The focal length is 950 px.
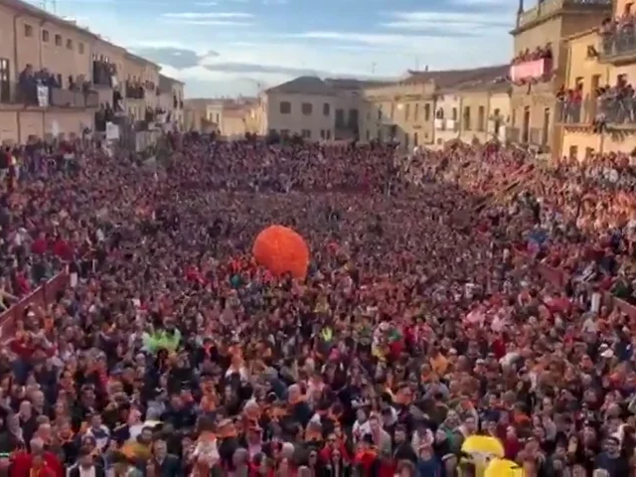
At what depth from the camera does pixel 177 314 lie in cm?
1600

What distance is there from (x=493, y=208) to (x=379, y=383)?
1898 cm

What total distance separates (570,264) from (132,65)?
4758cm

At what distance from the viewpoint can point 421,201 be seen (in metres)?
34.3

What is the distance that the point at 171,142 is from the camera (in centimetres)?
5237

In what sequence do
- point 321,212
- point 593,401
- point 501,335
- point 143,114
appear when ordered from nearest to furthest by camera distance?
point 593,401 → point 501,335 → point 321,212 → point 143,114

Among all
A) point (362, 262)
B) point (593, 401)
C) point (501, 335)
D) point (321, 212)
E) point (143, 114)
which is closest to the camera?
point (593, 401)

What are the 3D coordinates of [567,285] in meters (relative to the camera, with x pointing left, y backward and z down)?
(-5.28, -20.08, 1.00)

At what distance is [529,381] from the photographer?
12580mm

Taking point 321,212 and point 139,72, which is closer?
point 321,212

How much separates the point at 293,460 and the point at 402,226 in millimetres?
19066

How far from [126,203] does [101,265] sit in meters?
7.43

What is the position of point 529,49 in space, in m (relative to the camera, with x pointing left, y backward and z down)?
(-9.35, -42.07, -8.38)

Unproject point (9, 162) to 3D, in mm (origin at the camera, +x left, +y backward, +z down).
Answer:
(8545, -26308, -2105)

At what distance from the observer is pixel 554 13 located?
37.9 meters

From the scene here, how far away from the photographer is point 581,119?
33567mm

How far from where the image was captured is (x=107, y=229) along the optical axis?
24810 millimetres

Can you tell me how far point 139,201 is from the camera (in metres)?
29.9

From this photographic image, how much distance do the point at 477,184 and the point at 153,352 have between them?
23.4m

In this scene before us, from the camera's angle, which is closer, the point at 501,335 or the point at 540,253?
the point at 501,335

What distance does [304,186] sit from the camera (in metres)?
43.1

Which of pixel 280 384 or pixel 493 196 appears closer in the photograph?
pixel 280 384

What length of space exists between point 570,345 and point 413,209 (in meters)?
18.1
